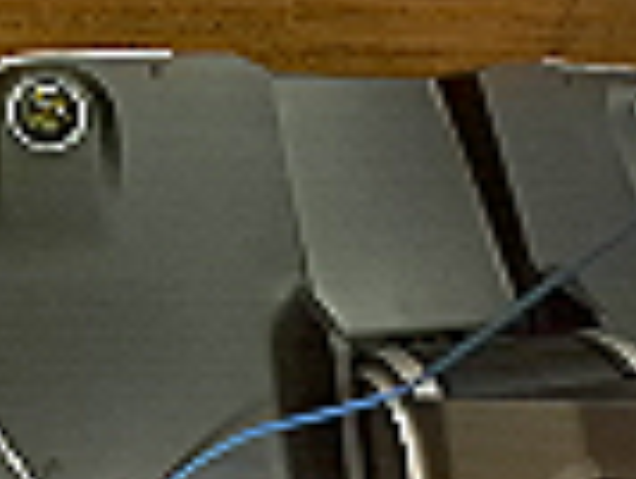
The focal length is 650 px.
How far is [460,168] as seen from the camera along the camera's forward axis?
58.6 centimetres

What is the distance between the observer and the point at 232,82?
49.1 centimetres

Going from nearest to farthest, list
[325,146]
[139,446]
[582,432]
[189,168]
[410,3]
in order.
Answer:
[582,432]
[139,446]
[189,168]
[325,146]
[410,3]

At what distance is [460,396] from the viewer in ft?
1.189

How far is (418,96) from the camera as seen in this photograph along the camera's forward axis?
1.983 ft

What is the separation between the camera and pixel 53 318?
0.394 metres

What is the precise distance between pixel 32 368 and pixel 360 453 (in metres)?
0.205

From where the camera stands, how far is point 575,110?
23.99 inches

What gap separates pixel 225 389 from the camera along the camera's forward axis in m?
0.412

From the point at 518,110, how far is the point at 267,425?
352 mm

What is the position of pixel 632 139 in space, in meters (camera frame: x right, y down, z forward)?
(0.274, -0.089, 0.621)

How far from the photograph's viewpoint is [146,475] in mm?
382

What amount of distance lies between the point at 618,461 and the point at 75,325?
299mm

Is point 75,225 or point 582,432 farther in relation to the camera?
point 75,225

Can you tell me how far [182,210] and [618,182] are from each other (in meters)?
0.385

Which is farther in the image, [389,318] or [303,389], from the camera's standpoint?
[389,318]

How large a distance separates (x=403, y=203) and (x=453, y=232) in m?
0.048

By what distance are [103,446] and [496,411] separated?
0.739ft

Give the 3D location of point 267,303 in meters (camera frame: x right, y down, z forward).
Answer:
(-0.035, 0.044, 0.442)

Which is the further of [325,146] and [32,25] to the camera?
[32,25]

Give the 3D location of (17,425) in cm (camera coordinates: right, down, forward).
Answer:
(-18.1, 11.3, 37.0)

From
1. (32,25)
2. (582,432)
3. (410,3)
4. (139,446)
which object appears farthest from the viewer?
(410,3)

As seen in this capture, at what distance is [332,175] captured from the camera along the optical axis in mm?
538
